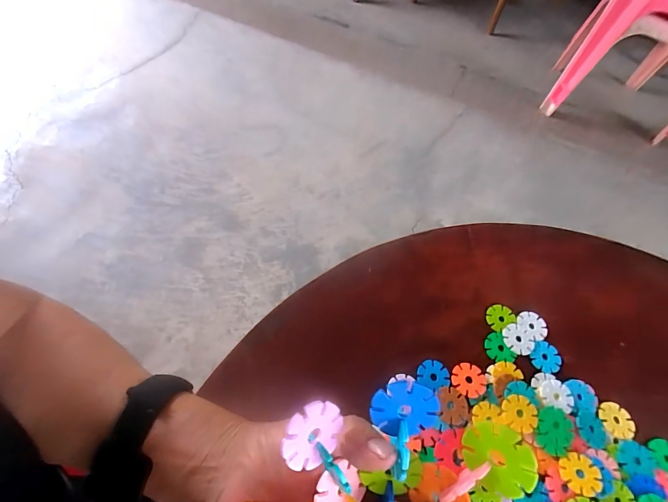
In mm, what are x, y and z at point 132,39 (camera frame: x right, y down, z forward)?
(-814, -855, 1395)

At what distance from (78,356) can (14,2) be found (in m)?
2.049

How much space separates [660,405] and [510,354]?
151mm

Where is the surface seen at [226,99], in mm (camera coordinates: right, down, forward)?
(-394, -554, 1263)

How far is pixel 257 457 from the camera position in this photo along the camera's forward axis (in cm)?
18.9

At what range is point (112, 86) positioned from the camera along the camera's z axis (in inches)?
47.97

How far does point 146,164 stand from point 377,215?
0.741 metres

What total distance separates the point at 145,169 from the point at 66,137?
27.9cm

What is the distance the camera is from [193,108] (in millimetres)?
1219

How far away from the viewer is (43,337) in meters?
0.234

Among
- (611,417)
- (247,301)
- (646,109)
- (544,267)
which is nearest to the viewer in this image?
(611,417)

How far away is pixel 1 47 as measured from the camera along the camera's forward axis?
1.290 meters

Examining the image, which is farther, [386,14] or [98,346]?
[386,14]

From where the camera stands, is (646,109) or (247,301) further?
(646,109)

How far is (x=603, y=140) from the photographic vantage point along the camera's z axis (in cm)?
136.3

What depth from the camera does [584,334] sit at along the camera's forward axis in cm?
37.0

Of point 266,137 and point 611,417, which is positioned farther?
point 266,137

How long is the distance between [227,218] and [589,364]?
91.5 cm

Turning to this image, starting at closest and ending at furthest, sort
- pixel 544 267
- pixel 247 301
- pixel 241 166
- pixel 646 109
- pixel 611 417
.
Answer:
pixel 611 417, pixel 544 267, pixel 247 301, pixel 241 166, pixel 646 109

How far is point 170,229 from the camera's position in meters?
0.990

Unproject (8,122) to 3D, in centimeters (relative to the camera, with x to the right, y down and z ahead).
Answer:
(-104.3, -41.1, 110.2)

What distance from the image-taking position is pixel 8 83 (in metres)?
1.178

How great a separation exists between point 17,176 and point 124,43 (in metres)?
0.722
